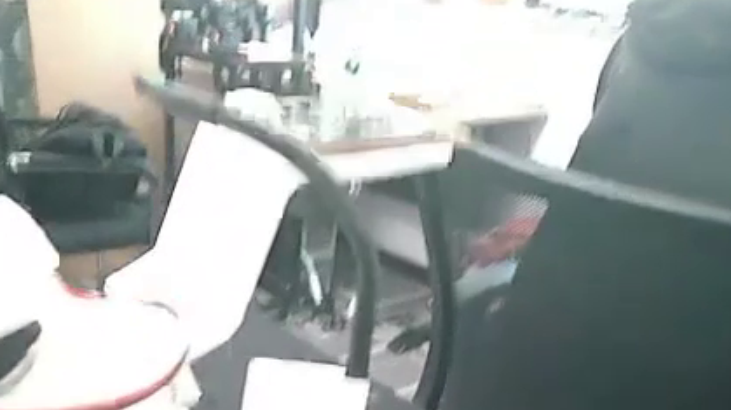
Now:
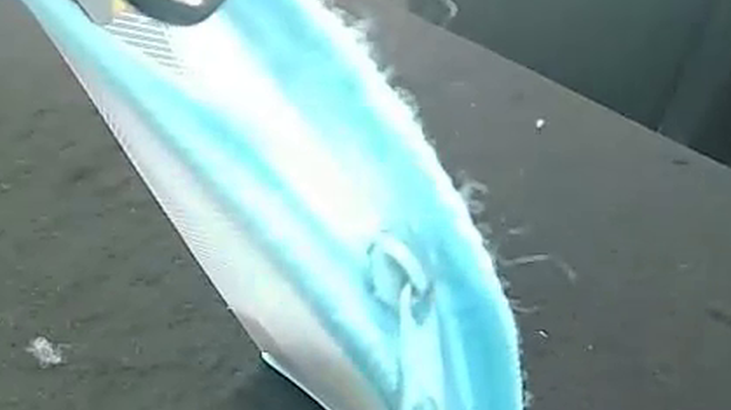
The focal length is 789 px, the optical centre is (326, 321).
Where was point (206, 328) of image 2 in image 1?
out of view
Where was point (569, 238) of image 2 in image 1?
out of view
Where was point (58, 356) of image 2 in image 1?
out of view
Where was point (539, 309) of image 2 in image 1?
out of view
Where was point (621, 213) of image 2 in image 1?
out of view
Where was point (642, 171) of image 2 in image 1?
out of view
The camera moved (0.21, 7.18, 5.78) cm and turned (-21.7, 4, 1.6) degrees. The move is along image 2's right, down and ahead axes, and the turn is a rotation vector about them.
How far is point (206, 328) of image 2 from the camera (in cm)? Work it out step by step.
In image 1: out of view, so can't triangulate
Depth ≈ 31.9 cm
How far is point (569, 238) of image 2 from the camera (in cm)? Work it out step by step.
In image 1: out of view, so can't triangulate
Depth ≈ 38.0 cm
